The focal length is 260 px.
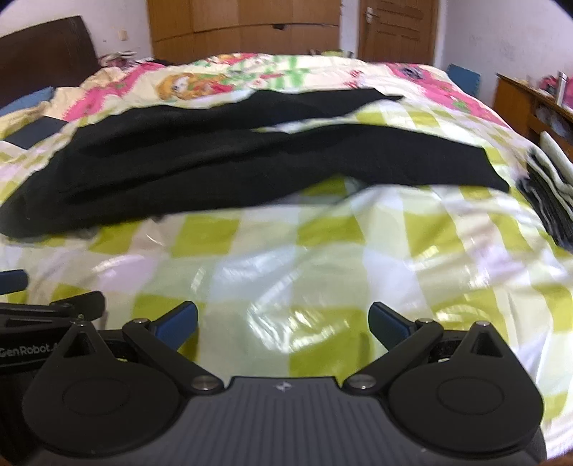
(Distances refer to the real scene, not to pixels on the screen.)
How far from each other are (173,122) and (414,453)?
1.328 ft

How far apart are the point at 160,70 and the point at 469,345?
51.26 inches

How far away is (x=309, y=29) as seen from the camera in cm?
173.2

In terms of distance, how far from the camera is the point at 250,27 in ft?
5.611

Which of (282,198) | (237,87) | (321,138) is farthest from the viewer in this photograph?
(237,87)

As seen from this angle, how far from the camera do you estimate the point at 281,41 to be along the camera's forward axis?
1.810 meters

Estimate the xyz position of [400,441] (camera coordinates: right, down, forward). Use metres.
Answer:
(0.022, 0.037, 0.036)

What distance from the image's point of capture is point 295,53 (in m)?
1.891

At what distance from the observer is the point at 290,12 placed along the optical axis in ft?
5.294

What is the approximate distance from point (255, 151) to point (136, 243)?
0.581 feet

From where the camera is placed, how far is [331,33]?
69.15 inches

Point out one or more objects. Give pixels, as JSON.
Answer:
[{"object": "wooden side table", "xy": [526, 104]}]

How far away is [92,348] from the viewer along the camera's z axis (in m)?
0.062

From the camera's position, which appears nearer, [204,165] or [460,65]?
[204,165]

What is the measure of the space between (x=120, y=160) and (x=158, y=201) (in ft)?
0.350

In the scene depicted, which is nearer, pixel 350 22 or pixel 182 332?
pixel 182 332

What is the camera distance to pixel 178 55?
6.091 feet

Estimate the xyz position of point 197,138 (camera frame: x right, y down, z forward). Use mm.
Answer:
(-116, -141, 339)
